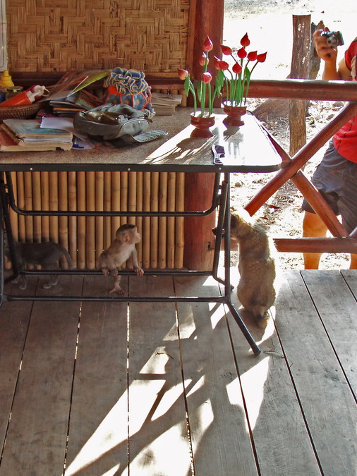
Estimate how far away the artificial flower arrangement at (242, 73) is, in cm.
296.3
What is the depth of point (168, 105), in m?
3.225
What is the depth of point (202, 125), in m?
2.881
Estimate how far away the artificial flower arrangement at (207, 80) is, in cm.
289.5
